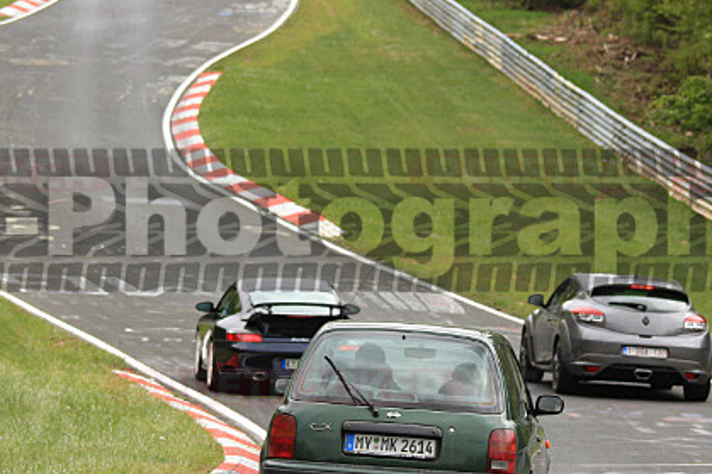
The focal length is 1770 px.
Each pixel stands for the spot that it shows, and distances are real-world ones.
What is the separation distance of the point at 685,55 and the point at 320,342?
1472 inches

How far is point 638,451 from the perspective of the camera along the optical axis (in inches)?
646

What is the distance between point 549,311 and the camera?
21.1 m

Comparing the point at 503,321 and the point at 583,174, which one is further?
the point at 583,174

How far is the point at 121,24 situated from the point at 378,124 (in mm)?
11856

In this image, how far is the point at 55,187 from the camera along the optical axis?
3452 cm

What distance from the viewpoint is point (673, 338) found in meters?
19.9

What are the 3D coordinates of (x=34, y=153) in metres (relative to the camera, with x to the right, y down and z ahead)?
(-6.76, -1.75, 37.03)

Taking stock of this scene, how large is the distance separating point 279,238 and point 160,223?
2.25m

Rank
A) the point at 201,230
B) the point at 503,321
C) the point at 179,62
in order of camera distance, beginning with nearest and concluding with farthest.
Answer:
the point at 503,321 → the point at 201,230 → the point at 179,62

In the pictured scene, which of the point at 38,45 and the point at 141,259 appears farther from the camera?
the point at 38,45

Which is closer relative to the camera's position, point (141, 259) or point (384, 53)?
point (141, 259)

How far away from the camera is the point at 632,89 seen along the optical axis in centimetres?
4810

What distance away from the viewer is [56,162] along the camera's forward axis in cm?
3647

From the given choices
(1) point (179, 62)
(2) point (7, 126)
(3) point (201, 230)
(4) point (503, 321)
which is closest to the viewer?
(4) point (503, 321)

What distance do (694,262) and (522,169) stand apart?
7795 millimetres

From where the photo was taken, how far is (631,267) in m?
31.7

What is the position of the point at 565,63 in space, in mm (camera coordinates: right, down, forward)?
(5888, -4885, 49814)

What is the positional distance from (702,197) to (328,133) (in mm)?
8864

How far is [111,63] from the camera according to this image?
45973 millimetres

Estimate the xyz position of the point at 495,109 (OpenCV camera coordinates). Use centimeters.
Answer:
(358, -328, 4545)

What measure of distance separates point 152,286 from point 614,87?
23.2 m

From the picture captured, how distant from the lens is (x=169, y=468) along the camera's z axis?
1405cm
